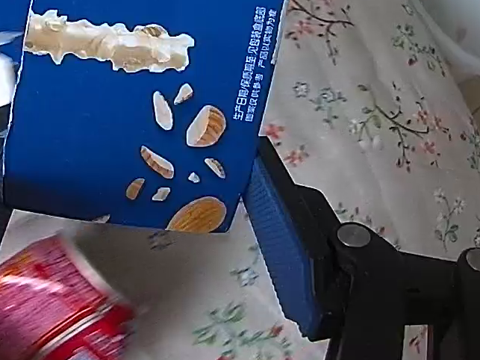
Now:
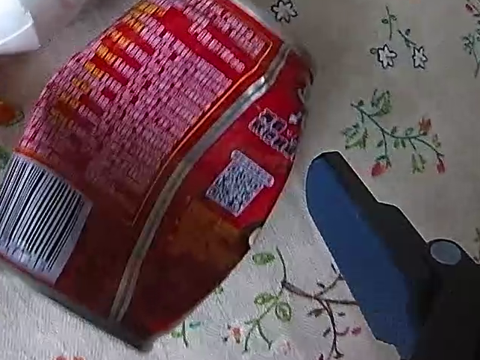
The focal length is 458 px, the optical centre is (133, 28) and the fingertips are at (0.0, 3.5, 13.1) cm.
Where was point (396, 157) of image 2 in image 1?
[241, 352]
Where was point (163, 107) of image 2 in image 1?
[30, 317]
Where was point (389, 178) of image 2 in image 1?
out of view
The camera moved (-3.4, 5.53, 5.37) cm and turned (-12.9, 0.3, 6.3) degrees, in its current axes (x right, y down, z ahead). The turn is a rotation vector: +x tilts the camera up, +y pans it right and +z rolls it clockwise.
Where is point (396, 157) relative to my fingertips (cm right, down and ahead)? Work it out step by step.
Same point in image 1: (241, 352)
Lens distortion: significant, but it mostly cancels in the depth
Without the rotation = (241, 352) rotated by (12.9, -0.3, -6.3) degrees = (252, 205)
Disparity in x = 252 − 396 = -144 px
Pixels from centre = 252 − 133 = 119 px
Depth = (focal length × move right − pixels from centre × move ahead) ÷ disparity = (458 × (-3.4) − 119 × 5.37) ÷ (-144) = (-1557.2 − 639.03) ÷ (-144) = -2196.23 ÷ (-144) = 15.3 cm
Right of the camera ≈ 10.3 cm
Down from the camera ≈ 5.0 cm
From the fingertips = (right, down, depth) − fingertips = (10.3, 5.0, 15.3) − (0.0, 3.5, 13.1) = (10.3, 1.5, 2.2) cm
Is that point where the fingertips would close? no
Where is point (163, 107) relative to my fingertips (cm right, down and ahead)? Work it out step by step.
Same point in image 1: (30, 317)
Lens distortion: too large to triangulate
Estimated depth ≈ 10.3 cm
Right of the camera = (x − centre x) × depth ÷ focal length = (163 − 133) × 10.3 ÷ 458 = 0.7 cm
Down from the camera = (y − centre y) × depth ÷ focal length = (107 − 28) × 10.3 ÷ 458 = 1.8 cm
From the fingertips = (right, down, depth) − fingertips = (0.7, 1.8, 10.3) − (0.0, 3.5, 13.1) = (0.7, -1.7, -2.8) cm
Is that point where the fingertips would close? no
